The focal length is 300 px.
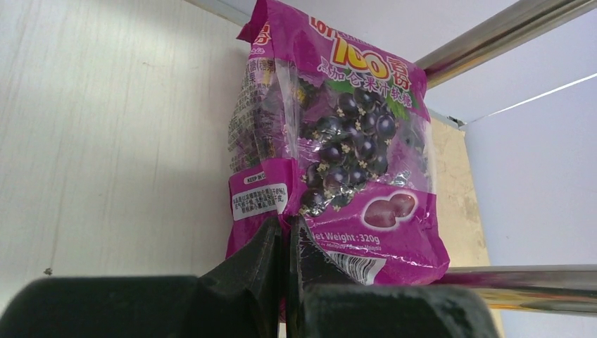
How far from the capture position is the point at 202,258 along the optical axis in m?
0.153

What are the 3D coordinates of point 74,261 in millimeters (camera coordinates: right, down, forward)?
(-93, 36, 122)

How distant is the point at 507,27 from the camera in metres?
0.187

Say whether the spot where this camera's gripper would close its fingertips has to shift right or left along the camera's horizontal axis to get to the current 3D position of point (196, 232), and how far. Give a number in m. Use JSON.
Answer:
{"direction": "left", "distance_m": 0.047}

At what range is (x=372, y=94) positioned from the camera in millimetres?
175

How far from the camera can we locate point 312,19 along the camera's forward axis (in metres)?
0.167

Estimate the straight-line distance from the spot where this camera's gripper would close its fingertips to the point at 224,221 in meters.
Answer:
0.039

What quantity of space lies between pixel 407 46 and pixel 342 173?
0.306 m

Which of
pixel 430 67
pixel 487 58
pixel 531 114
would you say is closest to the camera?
pixel 487 58

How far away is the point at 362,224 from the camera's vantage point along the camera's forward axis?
162 millimetres

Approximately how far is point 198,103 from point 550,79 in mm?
525

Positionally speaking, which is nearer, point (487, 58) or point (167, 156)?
point (167, 156)

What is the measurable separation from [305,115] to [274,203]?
0.159 ft

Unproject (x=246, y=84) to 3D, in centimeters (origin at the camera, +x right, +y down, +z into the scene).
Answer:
(-2.6, -4.1, 14.2)

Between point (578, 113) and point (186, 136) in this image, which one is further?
point (578, 113)

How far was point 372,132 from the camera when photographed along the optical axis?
170mm

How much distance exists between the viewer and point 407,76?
0.201 meters

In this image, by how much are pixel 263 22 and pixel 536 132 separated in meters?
0.536

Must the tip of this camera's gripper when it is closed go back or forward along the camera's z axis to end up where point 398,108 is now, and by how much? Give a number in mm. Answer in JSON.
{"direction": "forward", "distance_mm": 36}

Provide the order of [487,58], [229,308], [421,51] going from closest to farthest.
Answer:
[229,308] < [487,58] < [421,51]

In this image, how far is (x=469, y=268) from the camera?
7.41 inches

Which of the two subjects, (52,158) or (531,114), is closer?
(52,158)

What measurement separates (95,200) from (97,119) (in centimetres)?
3.8

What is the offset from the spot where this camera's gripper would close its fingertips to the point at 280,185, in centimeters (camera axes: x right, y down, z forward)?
(-0.2, -1.9, -2.2)

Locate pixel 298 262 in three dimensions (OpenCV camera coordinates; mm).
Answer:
(-1, 26, 88)

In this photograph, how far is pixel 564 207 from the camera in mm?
452

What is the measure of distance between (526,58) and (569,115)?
148 millimetres
